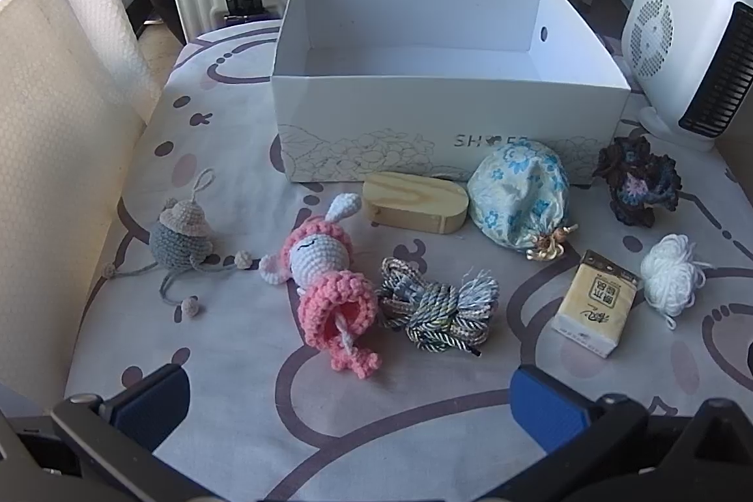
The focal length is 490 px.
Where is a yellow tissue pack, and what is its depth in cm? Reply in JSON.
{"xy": [598, 302], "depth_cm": 33.4}
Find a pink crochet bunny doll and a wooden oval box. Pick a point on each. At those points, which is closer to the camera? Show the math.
Pink crochet bunny doll: at (328, 282), depth ≈ 31.1 cm
Wooden oval box: at (416, 201), depth ≈ 40.2 cm
Compare the depths: 31.1 < 40.2
Closer to the camera: pink crochet bunny doll
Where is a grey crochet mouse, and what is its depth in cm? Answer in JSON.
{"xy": [178, 237], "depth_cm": 37.2}
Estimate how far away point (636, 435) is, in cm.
7.8
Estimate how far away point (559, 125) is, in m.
0.379
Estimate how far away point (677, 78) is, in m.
0.438
